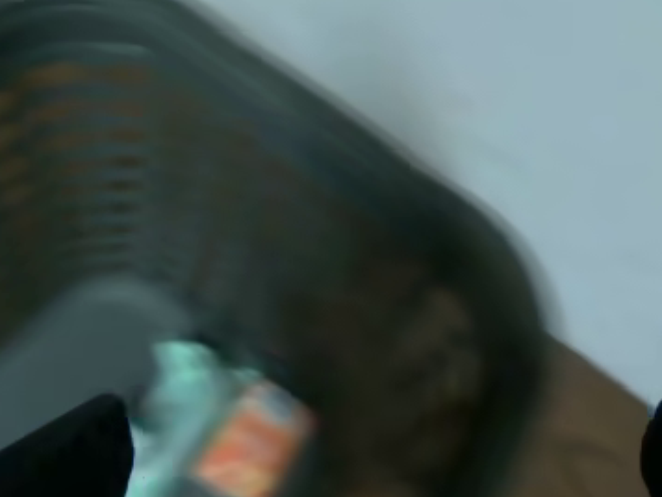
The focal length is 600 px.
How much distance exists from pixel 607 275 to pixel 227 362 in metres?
0.330

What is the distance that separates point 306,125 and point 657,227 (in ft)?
1.043

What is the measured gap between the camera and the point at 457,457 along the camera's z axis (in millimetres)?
299

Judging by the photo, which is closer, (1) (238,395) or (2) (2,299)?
(2) (2,299)

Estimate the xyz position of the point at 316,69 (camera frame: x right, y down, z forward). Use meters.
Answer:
(-0.013, -0.169, 0.565)

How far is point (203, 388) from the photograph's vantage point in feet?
1.416

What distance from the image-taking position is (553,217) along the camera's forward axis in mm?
510

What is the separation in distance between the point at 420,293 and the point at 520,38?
22.7cm

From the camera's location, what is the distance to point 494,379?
28.2cm

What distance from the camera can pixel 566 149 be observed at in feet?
1.505

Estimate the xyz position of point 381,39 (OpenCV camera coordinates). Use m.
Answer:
(0.043, -0.176, 0.499)

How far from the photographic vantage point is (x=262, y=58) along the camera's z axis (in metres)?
0.291

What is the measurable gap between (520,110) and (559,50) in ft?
0.199

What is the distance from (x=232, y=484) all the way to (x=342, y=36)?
1.205 ft

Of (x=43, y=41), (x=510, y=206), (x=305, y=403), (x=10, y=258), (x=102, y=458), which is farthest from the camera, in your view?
(x=510, y=206)

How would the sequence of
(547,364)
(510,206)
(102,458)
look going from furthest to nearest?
(510,206)
(547,364)
(102,458)

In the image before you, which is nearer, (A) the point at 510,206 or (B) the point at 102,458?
(B) the point at 102,458

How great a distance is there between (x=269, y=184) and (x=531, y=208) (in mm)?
282

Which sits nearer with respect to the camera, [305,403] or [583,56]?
[583,56]

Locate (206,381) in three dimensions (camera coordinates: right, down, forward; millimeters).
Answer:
(-86, 93, 437)

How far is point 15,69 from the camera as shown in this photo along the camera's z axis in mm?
287

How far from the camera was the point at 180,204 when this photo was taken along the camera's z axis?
384mm

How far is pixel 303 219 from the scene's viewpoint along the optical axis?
33.5 cm
